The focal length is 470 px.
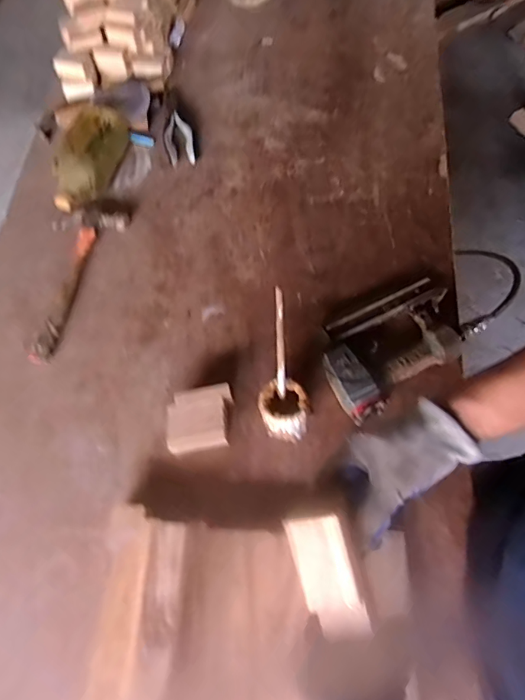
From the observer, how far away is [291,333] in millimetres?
766

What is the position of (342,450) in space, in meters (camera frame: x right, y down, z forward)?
(0.073, 0.092, 0.427)

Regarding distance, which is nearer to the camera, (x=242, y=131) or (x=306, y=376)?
(x=306, y=376)

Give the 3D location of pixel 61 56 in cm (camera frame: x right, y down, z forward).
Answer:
(-40.2, -58.6, 93.0)

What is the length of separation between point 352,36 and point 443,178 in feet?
1.291

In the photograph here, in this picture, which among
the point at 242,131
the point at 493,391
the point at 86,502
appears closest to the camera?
the point at 493,391

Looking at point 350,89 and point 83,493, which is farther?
point 350,89

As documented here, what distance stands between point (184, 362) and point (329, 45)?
2.437 feet

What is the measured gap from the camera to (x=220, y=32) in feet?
3.270

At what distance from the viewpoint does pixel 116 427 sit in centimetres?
71.1

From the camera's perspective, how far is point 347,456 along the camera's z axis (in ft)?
1.393

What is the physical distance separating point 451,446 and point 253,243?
53.5 centimetres

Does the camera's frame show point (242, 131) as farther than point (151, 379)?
Yes

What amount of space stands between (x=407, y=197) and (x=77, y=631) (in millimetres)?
828

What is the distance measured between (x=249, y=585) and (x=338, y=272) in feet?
1.616

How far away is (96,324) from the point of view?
77.8 cm

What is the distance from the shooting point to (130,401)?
728 millimetres

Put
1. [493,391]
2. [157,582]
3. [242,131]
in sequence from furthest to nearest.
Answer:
[242,131] → [157,582] → [493,391]

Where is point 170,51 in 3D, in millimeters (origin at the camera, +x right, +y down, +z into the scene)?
(-198, -641, 1001)

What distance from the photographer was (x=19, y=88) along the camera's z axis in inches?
81.33

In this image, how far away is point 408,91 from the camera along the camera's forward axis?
3.009 feet

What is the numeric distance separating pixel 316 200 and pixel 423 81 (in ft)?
1.114

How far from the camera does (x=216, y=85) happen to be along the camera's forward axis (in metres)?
0.984
